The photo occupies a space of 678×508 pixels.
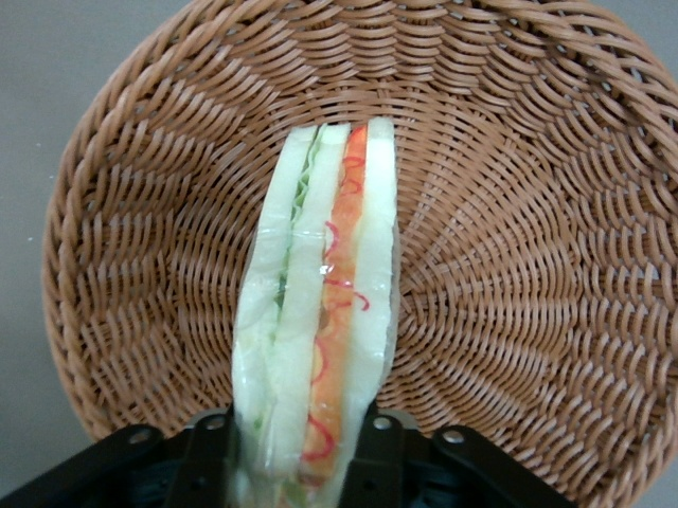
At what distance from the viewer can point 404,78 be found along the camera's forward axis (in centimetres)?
19.1

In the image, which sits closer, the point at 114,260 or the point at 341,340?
the point at 341,340

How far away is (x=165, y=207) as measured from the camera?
20.5cm

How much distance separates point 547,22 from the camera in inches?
5.64

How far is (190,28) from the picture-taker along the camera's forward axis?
0.498ft

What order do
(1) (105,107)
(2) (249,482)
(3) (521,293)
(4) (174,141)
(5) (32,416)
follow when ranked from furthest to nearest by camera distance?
1. (5) (32,416)
2. (3) (521,293)
3. (4) (174,141)
4. (1) (105,107)
5. (2) (249,482)

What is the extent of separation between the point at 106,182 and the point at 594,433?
255 mm

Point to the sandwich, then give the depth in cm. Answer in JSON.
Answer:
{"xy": [318, 329], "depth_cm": 13.2}

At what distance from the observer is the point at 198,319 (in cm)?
22.4

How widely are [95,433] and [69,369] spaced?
1.31 inches

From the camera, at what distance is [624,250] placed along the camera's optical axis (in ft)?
0.611

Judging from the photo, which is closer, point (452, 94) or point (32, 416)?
point (452, 94)

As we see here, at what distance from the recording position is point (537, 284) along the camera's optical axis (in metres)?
0.207

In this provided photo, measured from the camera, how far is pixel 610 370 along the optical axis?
0.658ft

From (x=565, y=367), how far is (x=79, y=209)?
248mm

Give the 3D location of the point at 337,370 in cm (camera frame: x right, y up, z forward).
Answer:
(-0.1, -3.4, 12.7)

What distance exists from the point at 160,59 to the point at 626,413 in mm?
253

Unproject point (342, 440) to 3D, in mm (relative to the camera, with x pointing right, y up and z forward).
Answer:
(0, -53, 120)
